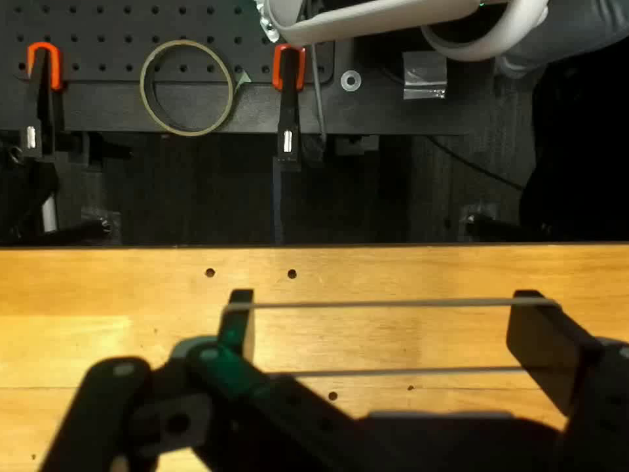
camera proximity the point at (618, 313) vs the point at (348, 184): The point at (618, 313).
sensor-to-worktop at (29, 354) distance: 18.8 inches.
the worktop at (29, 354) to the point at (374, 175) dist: 38.6 inches.
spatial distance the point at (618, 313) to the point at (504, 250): 4.9 inches.
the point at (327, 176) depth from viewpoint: 51.2 inches.
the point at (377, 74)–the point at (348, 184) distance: 32.2 inches.
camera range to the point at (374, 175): 51.2 inches.
